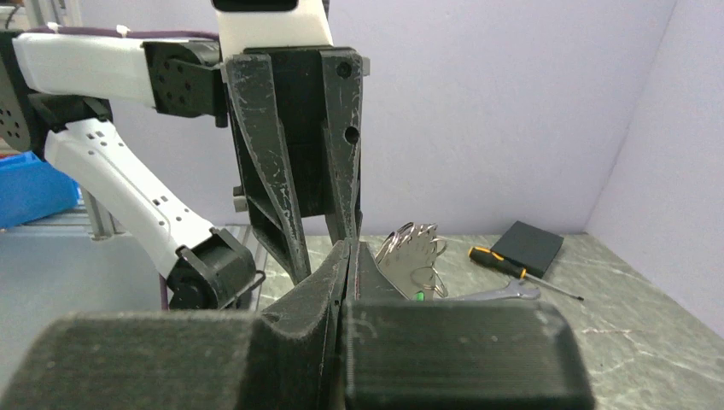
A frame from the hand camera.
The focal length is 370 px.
Question: Which has more distance from the camera: the spot at (121, 117) or the spot at (241, 207)?
Answer: the spot at (121, 117)

Question: Tell me which of the spot at (573, 386) and the spot at (356, 179) is more distant from the lens.
Answer: the spot at (356, 179)

Question: The spot at (69, 116) closer than the spot at (172, 38)? (yes/no)
Answer: no

Question: I'd like the distance from the camera to the spot at (302, 275). Give it in cm. Round it.
Answer: approx. 17 centimeters

